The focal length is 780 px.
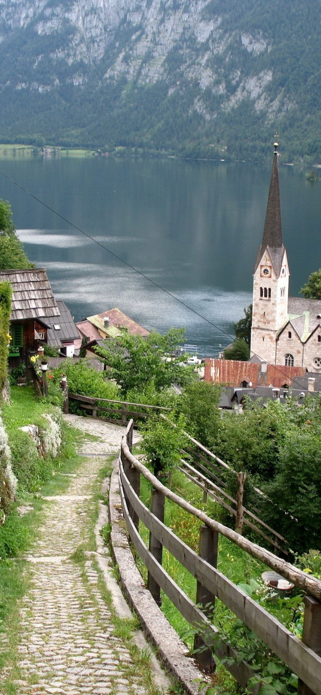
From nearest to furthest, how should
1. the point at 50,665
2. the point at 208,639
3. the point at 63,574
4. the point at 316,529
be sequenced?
the point at 208,639, the point at 50,665, the point at 63,574, the point at 316,529

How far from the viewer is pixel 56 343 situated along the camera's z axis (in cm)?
4069

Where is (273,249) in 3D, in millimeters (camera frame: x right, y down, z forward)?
(10876, -9352, 74688)

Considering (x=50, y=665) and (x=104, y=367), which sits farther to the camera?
(x=104, y=367)

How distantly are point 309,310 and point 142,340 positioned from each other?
54.4 metres

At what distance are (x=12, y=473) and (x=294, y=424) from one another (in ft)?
28.6

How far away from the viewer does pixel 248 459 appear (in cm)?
1475

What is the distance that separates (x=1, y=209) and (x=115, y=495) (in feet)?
161

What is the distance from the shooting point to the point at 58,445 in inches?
505

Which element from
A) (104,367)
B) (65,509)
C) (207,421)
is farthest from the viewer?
(104,367)

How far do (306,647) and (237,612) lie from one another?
1.69 ft

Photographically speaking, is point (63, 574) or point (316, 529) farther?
point (316, 529)

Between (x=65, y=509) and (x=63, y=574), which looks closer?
(x=63, y=574)

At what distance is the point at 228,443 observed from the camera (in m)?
14.8

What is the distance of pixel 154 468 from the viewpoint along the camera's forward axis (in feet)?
34.2

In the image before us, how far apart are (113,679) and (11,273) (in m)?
13.8

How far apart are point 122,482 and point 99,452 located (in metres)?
7.37

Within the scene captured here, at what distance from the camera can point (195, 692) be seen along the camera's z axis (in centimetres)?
341

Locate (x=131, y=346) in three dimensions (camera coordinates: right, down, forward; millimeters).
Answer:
(-717, -33, 19078)

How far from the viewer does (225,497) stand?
12.6m

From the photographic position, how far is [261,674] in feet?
10.0

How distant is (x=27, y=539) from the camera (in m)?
7.04

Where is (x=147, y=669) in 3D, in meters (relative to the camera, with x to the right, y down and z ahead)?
(-0.06, 1.60, 3.87)
